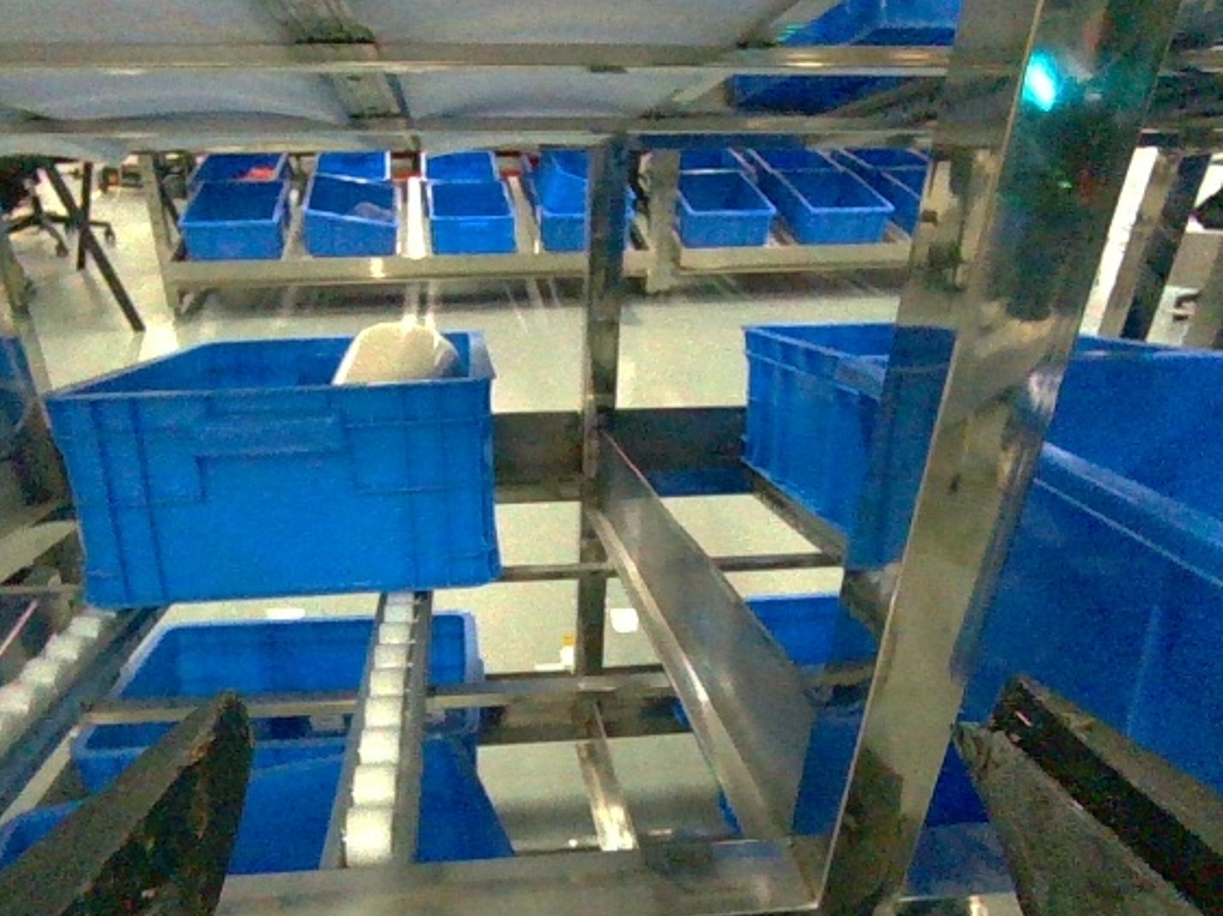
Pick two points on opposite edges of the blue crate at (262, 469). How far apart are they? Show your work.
Actual size ≈ 30.3 cm
Edges: (71, 481), (493, 455)
Apparent size = sqrt((493 - 71)^2 + (481 - 455)^2) = 423 px
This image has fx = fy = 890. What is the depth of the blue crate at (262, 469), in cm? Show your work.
Depth = focal length * actual size / apparent size = 890 * 30.3 / 423 = 63.8 cm
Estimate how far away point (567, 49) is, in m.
0.442
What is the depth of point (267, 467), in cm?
63.1
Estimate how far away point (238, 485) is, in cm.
63.4
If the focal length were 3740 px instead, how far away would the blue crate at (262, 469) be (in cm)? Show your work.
Depth = focal length * actual size / apparent size = 3740 * 30.3 / 423 = 267.9 cm
